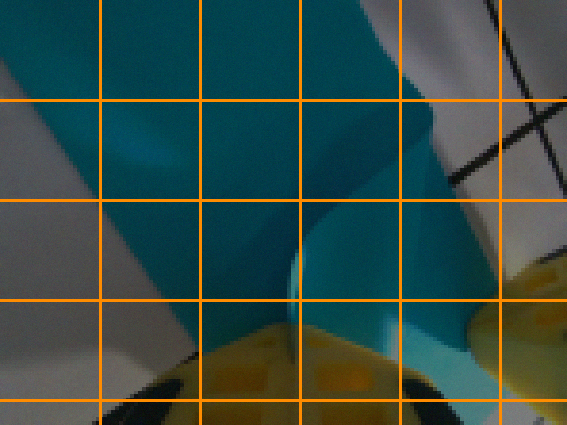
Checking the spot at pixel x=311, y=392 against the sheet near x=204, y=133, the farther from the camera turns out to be the sheet near x=204, y=133.
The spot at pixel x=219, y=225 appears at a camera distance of 95 mm.
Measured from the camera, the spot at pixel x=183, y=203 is 92 mm away.
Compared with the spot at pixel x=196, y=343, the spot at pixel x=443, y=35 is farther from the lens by 33 mm.
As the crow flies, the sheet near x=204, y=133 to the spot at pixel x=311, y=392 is 68 mm.
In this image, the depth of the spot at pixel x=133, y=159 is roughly 88 mm.
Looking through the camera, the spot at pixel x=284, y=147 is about 102 mm away.
